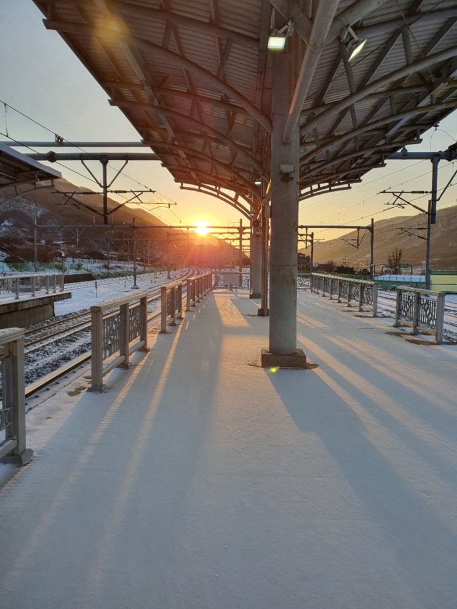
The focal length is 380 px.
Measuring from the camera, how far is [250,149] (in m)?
12.5

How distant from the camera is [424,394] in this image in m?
4.79

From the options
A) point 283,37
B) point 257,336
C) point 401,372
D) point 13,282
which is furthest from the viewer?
point 13,282

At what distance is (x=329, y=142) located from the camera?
29.5 ft

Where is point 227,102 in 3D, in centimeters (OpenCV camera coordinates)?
(-2, -374, 713)

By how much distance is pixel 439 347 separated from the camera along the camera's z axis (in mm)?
7684

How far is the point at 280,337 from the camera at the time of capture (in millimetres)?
6129

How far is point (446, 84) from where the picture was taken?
7840mm

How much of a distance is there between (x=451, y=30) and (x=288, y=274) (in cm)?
496

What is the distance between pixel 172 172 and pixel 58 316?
739cm

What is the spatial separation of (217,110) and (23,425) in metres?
8.59

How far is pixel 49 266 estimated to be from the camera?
42531 millimetres

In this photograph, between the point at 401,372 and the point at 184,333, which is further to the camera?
the point at 184,333

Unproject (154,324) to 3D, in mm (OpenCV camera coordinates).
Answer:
(-2192, 584, 11430)

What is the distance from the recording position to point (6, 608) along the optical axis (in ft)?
5.78

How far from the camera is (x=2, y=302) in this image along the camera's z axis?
522 inches

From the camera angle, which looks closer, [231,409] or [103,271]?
[231,409]

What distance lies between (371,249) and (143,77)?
2253cm

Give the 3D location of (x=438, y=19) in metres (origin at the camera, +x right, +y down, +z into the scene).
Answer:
(3.01, -4.08, 5.51)

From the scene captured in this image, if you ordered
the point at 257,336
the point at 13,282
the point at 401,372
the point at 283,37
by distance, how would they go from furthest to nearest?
the point at 13,282, the point at 257,336, the point at 401,372, the point at 283,37

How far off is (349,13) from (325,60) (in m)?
4.23

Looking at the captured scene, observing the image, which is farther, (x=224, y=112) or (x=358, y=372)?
(x=224, y=112)

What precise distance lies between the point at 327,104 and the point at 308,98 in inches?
17.7
